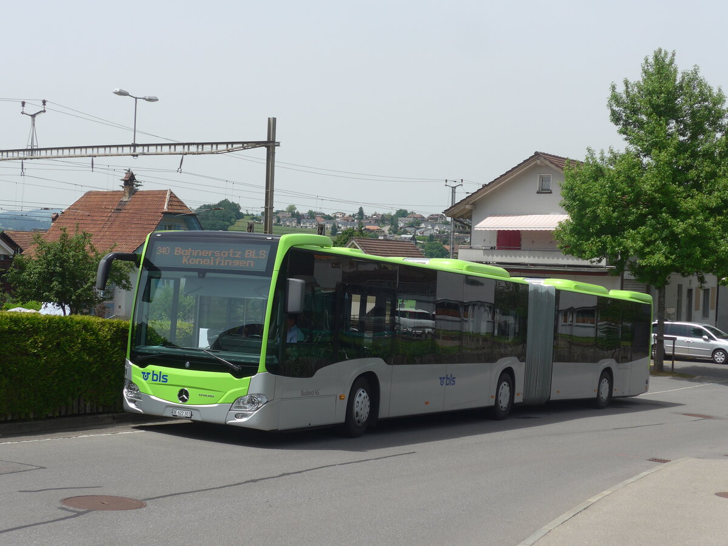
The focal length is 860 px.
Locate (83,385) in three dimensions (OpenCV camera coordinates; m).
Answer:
(-4.08, 1.64, 12.57)

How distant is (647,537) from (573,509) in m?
0.99

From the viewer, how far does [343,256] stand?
499 inches

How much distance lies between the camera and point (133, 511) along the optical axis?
7301 mm

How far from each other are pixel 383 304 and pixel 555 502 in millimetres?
5108

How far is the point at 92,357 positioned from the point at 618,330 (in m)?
14.8

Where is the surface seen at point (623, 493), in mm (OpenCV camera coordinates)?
(2815, 2393, 9375)

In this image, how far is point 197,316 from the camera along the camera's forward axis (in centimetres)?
1169

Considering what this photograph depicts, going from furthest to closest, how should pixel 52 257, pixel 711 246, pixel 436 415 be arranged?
pixel 52 257 → pixel 711 246 → pixel 436 415

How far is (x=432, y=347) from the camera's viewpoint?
1505 cm

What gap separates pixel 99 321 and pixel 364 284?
3976 mm

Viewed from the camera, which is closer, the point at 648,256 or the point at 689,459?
the point at 689,459

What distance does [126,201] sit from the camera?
61.7 m

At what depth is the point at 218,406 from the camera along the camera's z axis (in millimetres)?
11406

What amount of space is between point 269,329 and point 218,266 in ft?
3.97

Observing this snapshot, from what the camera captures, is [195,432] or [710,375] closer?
[195,432]

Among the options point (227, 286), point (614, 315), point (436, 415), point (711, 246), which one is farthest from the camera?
point (711, 246)

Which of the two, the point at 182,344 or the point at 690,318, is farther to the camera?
the point at 690,318

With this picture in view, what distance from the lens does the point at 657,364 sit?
34.4m

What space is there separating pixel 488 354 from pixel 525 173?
3531 cm

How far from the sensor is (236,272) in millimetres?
11664

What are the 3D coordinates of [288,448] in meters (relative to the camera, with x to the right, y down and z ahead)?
(-1.04, 2.40, 11.86)

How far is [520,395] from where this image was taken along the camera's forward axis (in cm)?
1862
